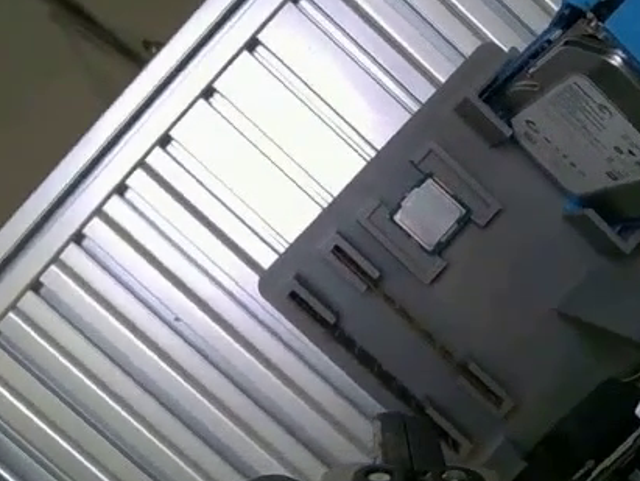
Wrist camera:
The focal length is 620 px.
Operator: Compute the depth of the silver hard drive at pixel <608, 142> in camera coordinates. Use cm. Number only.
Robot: 27.2
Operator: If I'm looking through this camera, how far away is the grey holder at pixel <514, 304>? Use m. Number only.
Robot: 0.366
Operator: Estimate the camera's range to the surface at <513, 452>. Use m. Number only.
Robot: 0.353
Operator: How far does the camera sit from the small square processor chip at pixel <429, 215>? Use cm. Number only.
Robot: 35.6
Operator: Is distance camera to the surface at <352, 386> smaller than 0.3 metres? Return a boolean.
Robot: False
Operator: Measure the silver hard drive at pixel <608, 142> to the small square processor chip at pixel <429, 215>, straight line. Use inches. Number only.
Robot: 4.4
